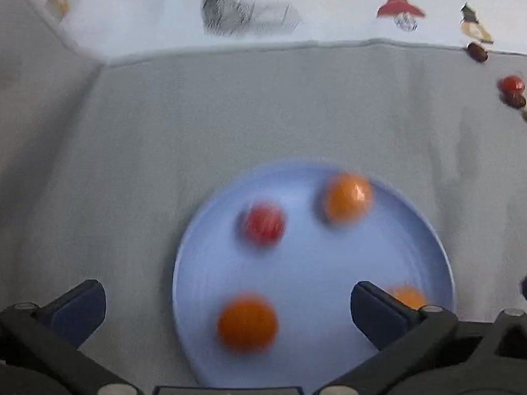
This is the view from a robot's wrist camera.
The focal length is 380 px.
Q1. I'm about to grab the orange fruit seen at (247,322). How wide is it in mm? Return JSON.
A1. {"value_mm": 38}

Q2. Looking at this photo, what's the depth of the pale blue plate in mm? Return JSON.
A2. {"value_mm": 268}

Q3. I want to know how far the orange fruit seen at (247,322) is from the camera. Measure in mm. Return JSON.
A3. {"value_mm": 223}

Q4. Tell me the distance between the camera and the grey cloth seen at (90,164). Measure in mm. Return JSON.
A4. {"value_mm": 315}

